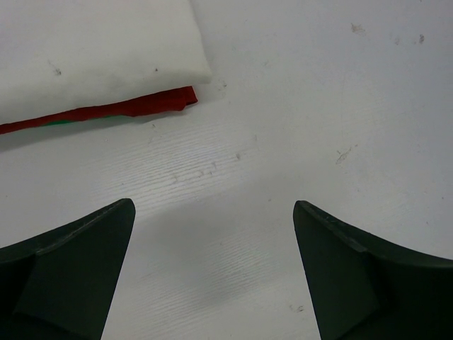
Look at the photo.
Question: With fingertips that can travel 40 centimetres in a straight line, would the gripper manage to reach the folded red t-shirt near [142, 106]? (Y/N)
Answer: Y

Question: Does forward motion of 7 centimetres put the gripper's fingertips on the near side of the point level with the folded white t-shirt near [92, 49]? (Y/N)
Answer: Y

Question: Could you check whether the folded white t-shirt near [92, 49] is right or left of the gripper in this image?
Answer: Left

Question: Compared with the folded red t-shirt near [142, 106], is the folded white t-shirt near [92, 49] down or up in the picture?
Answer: Up

